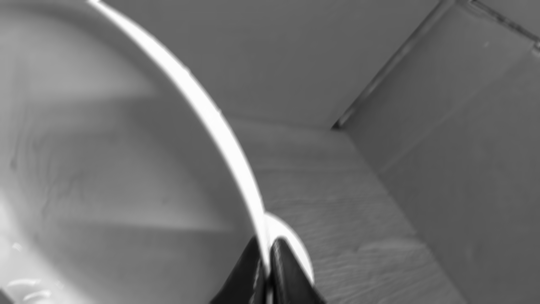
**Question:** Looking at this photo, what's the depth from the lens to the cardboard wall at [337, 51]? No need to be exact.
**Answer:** I'd estimate 66 centimeters.

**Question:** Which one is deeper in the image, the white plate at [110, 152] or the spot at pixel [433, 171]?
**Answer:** The spot at pixel [433, 171].

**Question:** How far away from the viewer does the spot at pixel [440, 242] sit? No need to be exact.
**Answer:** 65 centimeters from the camera.

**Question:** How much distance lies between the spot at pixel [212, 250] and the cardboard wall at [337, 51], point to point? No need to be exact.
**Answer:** Estimated: 65 centimeters.

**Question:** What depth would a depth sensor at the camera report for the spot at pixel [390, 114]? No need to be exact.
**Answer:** It's roughly 76 centimeters from the lens.

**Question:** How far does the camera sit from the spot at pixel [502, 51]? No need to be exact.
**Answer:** 57 centimeters, roughly.

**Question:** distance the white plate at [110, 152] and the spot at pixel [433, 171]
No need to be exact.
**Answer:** Best guess: 73 centimeters.

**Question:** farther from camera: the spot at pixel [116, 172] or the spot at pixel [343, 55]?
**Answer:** The spot at pixel [343, 55] is further away.

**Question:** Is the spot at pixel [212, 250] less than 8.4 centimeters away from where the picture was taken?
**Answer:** no

